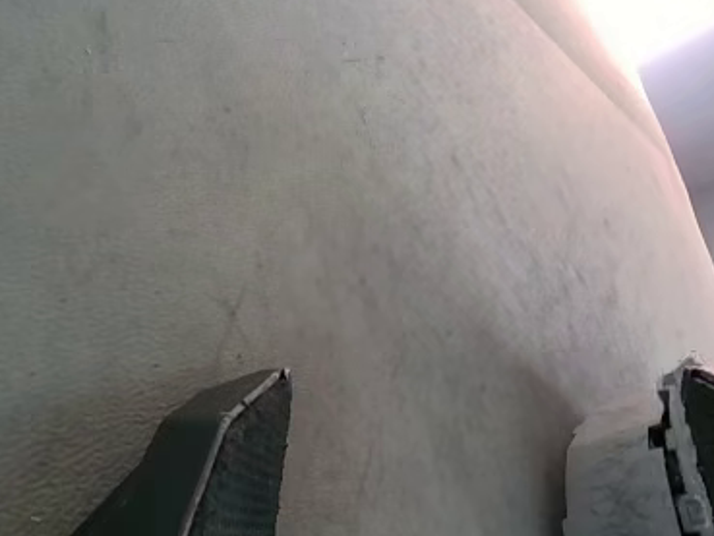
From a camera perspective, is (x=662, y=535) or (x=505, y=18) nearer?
(x=662, y=535)

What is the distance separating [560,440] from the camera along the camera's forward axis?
0.193 metres

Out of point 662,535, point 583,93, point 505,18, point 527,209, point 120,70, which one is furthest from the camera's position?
point 583,93

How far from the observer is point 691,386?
0.337 ft

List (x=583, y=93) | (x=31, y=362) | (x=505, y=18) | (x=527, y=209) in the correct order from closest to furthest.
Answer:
(x=31, y=362) < (x=527, y=209) < (x=505, y=18) < (x=583, y=93)

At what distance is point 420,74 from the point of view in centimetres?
21.5

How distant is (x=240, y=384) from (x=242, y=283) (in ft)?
0.077

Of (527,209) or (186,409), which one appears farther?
(527,209)

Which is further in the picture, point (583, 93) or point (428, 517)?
point (583, 93)

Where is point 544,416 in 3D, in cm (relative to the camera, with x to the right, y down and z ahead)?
(4.8, 3.8, 19.1)

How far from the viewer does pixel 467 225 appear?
0.199 m

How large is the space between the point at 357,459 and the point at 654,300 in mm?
270

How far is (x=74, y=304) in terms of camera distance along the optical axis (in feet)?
0.299

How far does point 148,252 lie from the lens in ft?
0.343

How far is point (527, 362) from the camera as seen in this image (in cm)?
19.5

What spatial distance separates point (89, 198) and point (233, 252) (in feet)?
0.080

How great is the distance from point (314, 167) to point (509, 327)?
0.075m

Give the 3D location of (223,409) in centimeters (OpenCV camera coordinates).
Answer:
(-1.5, 1.6, 8.5)

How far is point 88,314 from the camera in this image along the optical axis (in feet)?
0.302

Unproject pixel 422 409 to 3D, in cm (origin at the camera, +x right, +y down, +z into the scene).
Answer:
(1.3, 2.7, 14.3)

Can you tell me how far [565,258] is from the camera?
0.260 meters

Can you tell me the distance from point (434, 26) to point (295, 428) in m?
0.166

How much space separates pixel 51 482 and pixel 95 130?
5.0cm
